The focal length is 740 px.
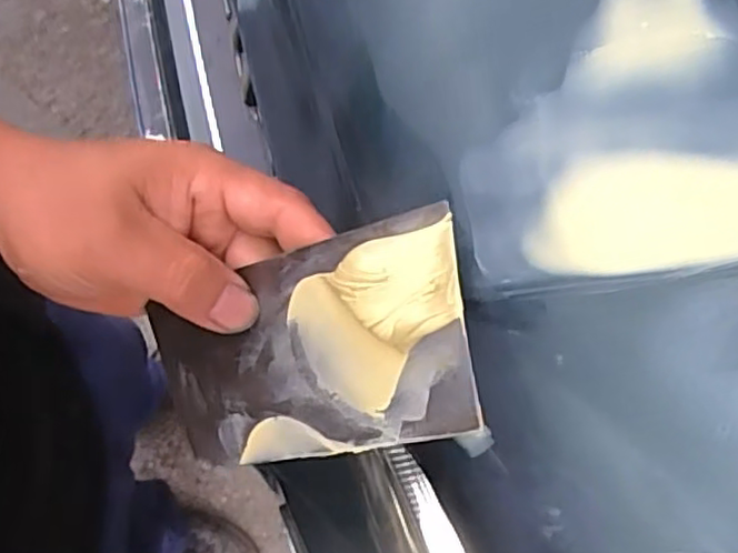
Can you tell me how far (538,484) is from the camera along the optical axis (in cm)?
31.6

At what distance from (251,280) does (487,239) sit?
10.5cm

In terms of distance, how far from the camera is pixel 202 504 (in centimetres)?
122.3

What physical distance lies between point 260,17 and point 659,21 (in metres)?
0.206

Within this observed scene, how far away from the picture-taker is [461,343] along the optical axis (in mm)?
235

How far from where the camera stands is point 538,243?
0.306 m

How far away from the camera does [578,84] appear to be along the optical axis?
30.6 centimetres

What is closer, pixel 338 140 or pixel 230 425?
pixel 230 425

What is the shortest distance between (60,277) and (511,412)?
19.0 cm

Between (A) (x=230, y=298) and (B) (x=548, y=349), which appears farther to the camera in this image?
(B) (x=548, y=349)

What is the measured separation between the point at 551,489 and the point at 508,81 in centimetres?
17.4

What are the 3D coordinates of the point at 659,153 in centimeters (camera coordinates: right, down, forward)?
(11.6, -4.9, 29.6)

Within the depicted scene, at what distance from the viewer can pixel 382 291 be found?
0.745 feet

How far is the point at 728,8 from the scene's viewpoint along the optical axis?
297mm

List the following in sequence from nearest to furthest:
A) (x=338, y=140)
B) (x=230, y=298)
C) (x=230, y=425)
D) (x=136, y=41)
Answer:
(x=230, y=298) < (x=230, y=425) < (x=338, y=140) < (x=136, y=41)

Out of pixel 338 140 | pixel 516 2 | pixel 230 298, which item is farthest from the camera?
pixel 338 140

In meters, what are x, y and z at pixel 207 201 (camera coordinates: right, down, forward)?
(-0.056, -0.026, 0.255)

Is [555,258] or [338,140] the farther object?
[338,140]

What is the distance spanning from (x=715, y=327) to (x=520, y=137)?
10.8 centimetres

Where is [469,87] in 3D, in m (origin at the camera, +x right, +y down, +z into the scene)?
(0.044, -0.083, 0.323)

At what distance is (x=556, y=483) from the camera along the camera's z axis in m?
0.313

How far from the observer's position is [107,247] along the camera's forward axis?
0.238 meters

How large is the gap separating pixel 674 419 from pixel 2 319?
1.116ft
